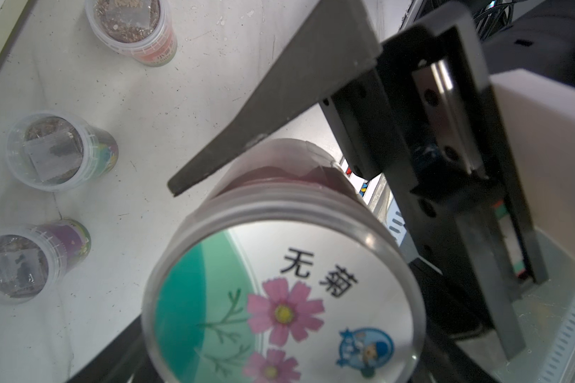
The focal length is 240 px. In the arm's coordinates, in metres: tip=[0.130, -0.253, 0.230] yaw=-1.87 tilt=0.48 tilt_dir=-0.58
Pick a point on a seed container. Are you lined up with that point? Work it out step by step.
Seed container: at (281, 291)
Where the gripper would land: (283, 305)
Offset right in the picture ≈ -0.005 m
Offset up in the picture ≈ 0.018 m
Picture right, in the arm's axes = (cos(yaw), sin(yaw)) = (cos(-1.87), sin(-1.87)) = (-0.295, -0.956)
Picture up, in the arm's axes = (-sin(yaw), cos(yaw)) = (0.956, -0.295)
Move = offset right × picture right + offset up × picture up = -0.005 × (-0.295, -0.956) + 0.018 × (0.956, -0.295) = (0.019, -0.001) m
New position = tip + move = (0.130, -0.253) + (0.019, -0.001) = (0.149, -0.254) m
Length of the move = √(0.019² + (-0.001)²) = 0.019 m
Lined up (within 0.02 m)? 0.019 < 0.02, so yes
